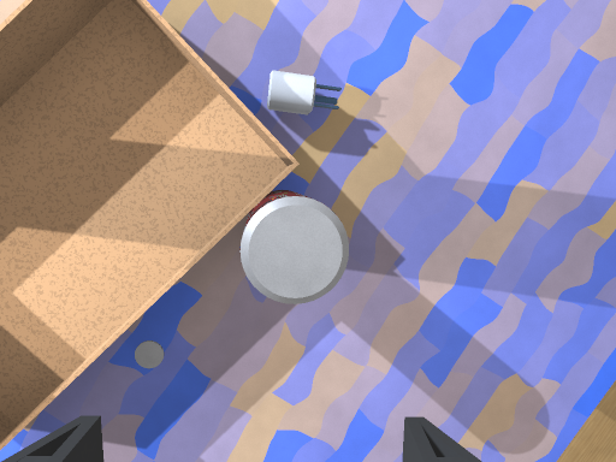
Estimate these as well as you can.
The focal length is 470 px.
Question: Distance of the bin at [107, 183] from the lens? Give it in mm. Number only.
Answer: 336

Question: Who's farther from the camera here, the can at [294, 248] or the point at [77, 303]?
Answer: point at [77, 303]

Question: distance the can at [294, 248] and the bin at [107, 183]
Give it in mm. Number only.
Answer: 183

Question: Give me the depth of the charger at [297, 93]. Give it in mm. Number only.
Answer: 311

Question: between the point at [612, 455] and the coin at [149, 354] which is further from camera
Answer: point at [612, 455]

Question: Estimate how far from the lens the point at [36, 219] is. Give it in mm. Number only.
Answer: 334

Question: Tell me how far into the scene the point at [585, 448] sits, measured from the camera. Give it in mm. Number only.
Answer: 1479

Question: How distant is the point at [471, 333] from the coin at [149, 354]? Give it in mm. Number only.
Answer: 254

